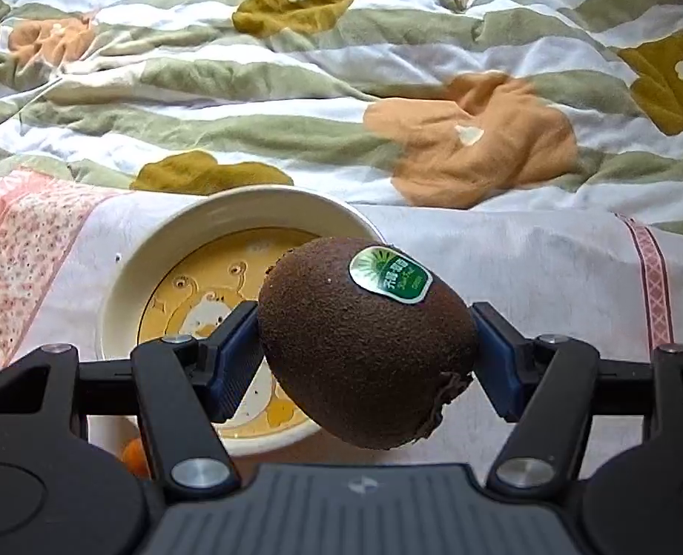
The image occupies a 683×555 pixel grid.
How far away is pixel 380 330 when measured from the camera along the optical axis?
0.117 meters

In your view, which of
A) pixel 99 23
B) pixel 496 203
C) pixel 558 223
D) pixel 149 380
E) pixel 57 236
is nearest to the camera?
pixel 149 380

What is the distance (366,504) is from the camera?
0.058m

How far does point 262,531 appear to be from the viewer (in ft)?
0.175

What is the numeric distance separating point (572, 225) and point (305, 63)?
59.7 centimetres

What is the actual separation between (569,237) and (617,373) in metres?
0.305

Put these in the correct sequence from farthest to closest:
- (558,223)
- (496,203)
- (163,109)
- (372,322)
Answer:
(163,109) → (496,203) → (558,223) → (372,322)

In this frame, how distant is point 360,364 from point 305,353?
0.013m

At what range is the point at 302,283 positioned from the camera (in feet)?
0.413

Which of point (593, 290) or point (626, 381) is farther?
point (593, 290)

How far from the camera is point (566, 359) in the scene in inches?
3.59

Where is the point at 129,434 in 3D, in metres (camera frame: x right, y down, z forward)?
(-0.137, 0.107, 0.334)

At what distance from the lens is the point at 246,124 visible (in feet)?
2.522

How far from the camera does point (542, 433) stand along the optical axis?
2.76 inches

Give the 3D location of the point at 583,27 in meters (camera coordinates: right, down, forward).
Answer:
(0.424, -0.420, 0.821)

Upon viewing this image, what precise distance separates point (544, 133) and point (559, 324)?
1.326ft

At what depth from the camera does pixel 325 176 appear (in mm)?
692

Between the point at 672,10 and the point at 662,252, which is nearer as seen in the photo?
the point at 662,252

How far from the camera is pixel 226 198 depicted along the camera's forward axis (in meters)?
0.399

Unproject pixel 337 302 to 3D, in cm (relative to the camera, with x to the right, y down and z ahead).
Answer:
(-0.1, 0.5, 12.0)

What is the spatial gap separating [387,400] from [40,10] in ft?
4.600

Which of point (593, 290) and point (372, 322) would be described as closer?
point (372, 322)

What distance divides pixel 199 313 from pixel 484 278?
0.195m
